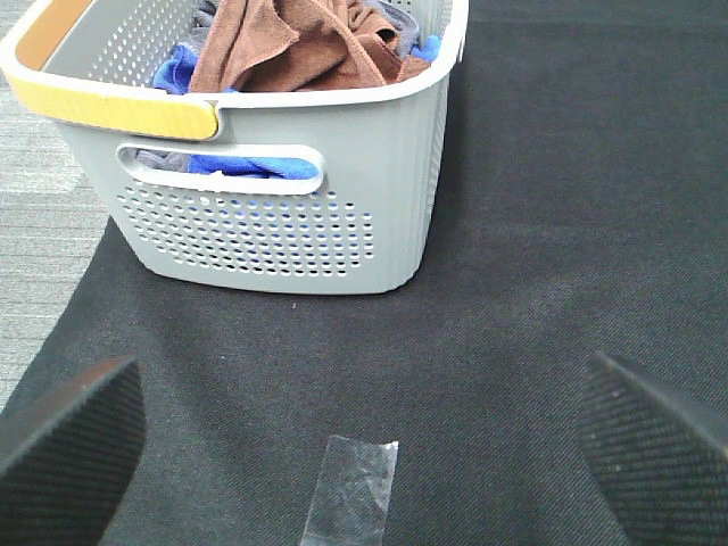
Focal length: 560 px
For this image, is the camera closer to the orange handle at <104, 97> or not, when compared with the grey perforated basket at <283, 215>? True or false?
True
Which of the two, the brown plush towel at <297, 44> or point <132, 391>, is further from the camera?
The brown plush towel at <297, 44>
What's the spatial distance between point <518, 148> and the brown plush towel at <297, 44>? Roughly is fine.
Approx. 22 cm
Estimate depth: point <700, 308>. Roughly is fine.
Approx. 41 cm
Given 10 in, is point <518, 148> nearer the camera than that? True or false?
False
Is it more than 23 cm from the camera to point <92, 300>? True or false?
True
